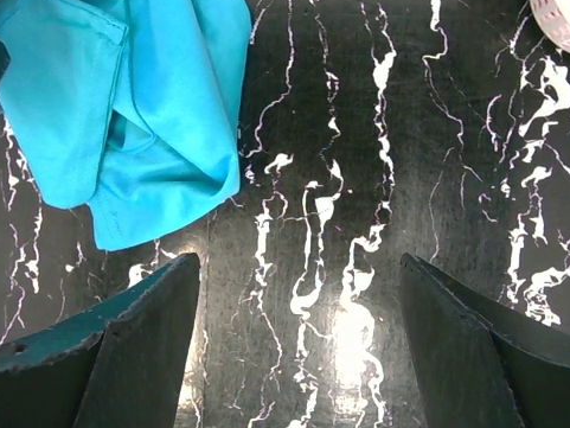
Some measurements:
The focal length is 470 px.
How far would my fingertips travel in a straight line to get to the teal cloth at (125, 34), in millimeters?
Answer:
214
